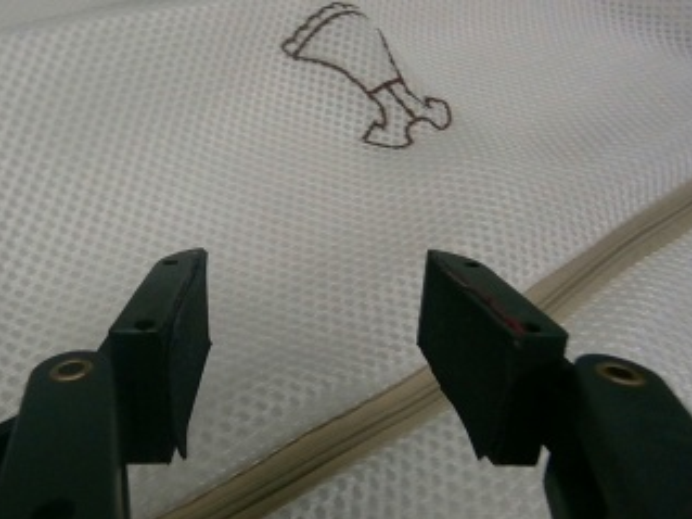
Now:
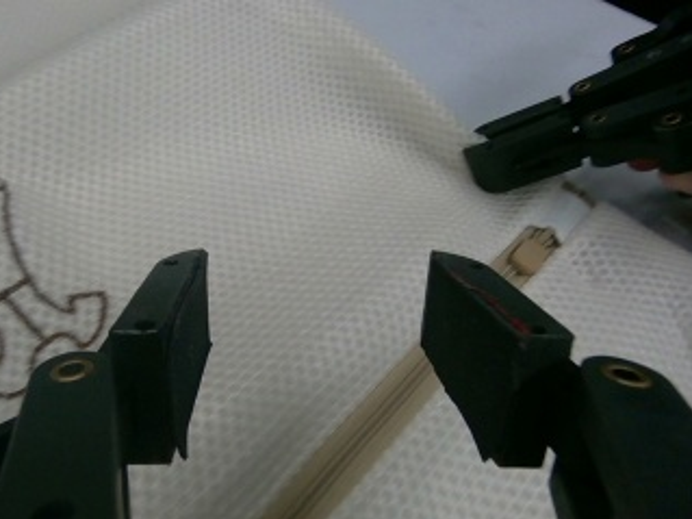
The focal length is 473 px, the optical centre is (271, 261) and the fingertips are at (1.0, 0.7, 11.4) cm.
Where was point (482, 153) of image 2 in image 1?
out of view
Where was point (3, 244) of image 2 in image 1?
[382, 54]
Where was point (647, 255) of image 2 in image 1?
out of view
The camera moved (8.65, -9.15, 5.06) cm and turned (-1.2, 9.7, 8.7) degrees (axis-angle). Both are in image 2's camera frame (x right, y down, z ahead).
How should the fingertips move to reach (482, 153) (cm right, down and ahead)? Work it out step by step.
Match in image 1: out of view, so can't triangulate
Depth ≈ 19.1 cm
Right of the camera = (x - centre x) · depth / focal length = (482 - 271) · 19.1 / 473 = 8.5 cm
Down from the camera = (y - centre y) · depth / focal length = (153 - 261) · 19.1 / 473 = -4.4 cm
From the fingertips = (right, down, depth) - fingertips = (8.5, -4.4, 19.1) - (1.0, 0.7, 11.4) = (7.5, -5.1, 7.7) cm
Would the fingertips close on that exact spot? no
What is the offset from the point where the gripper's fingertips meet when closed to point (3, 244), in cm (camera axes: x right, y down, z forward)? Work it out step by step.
Match in image 1: (382, 54)
Lens distortion: small
Without the rotation = (382, 54) rotated by (1.2, -9.7, -8.7) degrees = (268, 38)
Shift in x = 268 - 3 = 265 px
Pixels from centre = 268 - 271 = -3 px
Depth = (focal length · move right - pixels from centre · move ahead) / shift = (473 · 8.65 - (-3) · 5.06) / 265 = (4091.45 - (-15.18)) / 265 = 4106.63 / 265 = 15.5 cm
Right of the camera = (x - centre x) · depth / focal length = (3 - 271) · 15.5 / 473 = -8.8 cm
Down from the camera = (y - centre y) · depth / focal length = (244 - 261) · 15.5 / 473 = -0.6 cm
From the fingertips = (right, down, depth) - fingertips = (-8.8, -0.6, 15.5) - (1.0, 0.7, 11.4) = (-9.8, -1.3, 4.1) cm
Would the fingertips close on that exact spot? no
